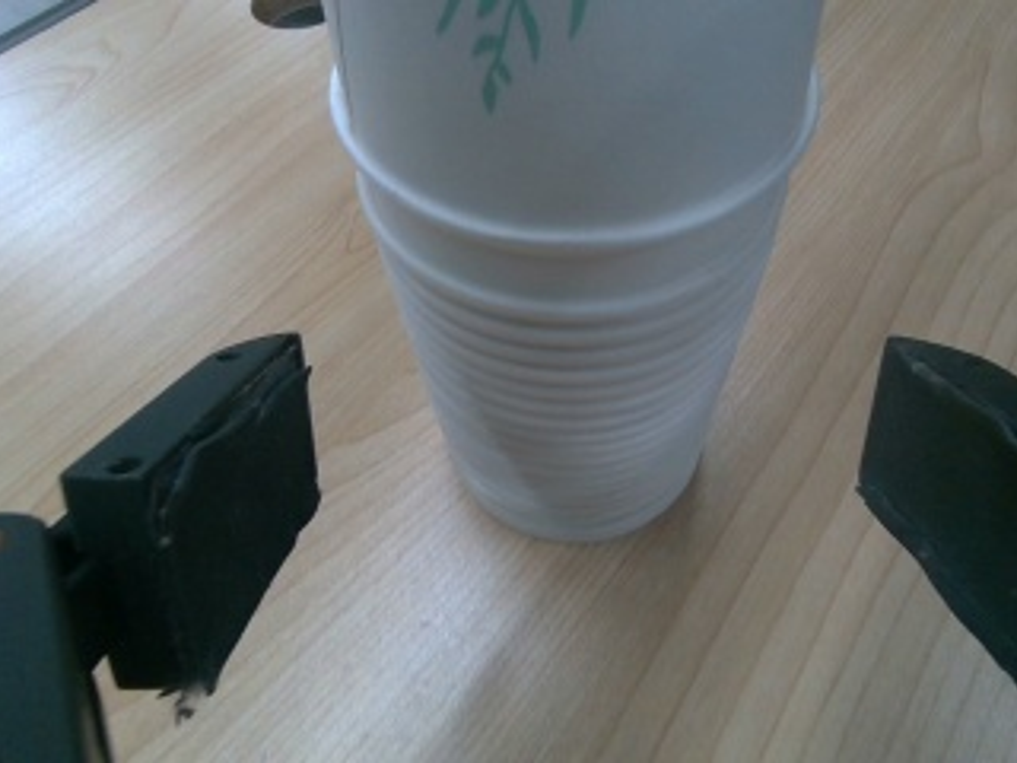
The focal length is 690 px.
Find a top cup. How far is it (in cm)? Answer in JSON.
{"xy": [557, 116], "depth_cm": 7.6}
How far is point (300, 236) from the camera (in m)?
0.240
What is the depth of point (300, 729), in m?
0.158
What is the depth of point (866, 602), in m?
0.169
